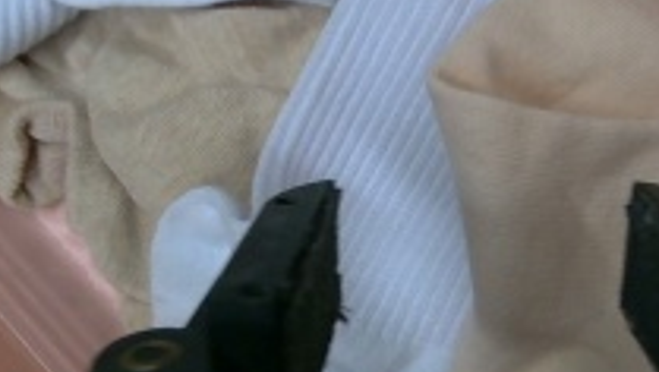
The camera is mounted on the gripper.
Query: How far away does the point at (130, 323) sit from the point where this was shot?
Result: Close to 18.9 cm.
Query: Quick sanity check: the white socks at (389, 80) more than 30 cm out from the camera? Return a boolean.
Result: False
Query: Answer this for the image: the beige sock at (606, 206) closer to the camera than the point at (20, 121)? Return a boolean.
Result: True
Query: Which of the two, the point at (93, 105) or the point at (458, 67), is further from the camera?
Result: I think the point at (93, 105).
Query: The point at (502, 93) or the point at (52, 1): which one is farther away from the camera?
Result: My answer is the point at (52, 1).
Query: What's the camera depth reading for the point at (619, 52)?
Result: Roughly 12.1 cm from the viewpoint.
